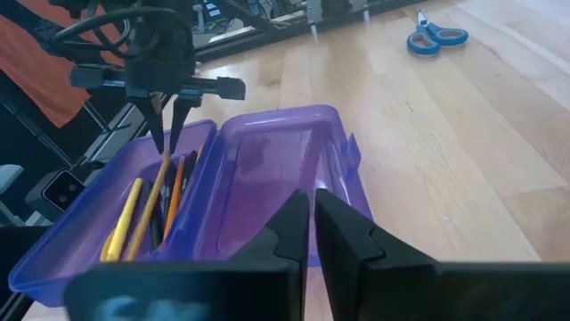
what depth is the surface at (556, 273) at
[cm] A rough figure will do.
Approx. 3 centimeters
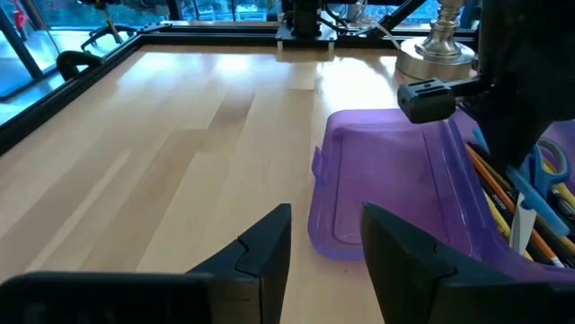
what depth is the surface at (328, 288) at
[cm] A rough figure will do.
Approx. 23 centimeters
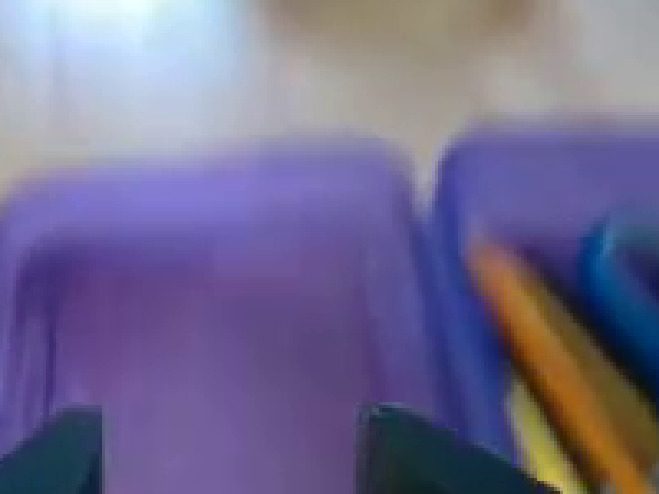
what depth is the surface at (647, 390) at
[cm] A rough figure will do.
Approx. 33 centimeters
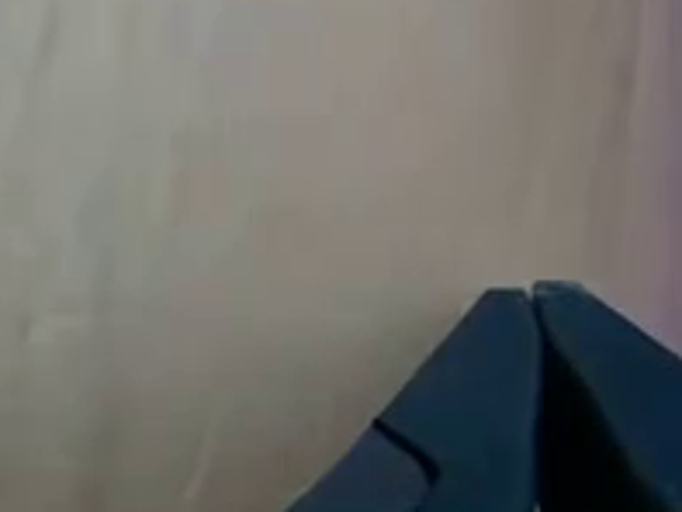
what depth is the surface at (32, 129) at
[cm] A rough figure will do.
Approx. 10 centimeters
